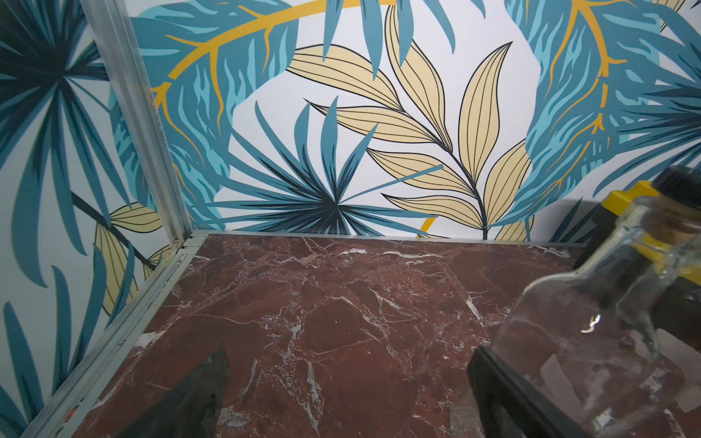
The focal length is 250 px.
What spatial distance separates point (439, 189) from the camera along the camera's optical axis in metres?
0.511

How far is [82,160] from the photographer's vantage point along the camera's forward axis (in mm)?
318

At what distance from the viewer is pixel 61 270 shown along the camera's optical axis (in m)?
0.299

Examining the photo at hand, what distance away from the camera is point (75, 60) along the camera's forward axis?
0.305 m

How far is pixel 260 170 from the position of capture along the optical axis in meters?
0.467

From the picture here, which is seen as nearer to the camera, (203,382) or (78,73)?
(203,382)

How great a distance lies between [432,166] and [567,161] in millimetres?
283

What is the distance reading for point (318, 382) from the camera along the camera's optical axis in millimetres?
285

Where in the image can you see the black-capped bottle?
[592,322]

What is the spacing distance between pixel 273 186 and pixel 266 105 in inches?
5.47

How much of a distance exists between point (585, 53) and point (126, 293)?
0.840 m

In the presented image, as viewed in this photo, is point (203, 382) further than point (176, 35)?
No

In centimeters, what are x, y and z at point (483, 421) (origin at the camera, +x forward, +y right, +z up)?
(8.6, 4.7, -6.6)

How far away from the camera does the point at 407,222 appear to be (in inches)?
21.44

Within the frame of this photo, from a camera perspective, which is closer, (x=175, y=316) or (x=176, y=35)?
(x=175, y=316)

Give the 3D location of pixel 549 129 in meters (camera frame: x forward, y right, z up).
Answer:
(0.466, 0.379, 0.158)

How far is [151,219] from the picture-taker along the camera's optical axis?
447 millimetres

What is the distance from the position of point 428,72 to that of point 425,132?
91 millimetres
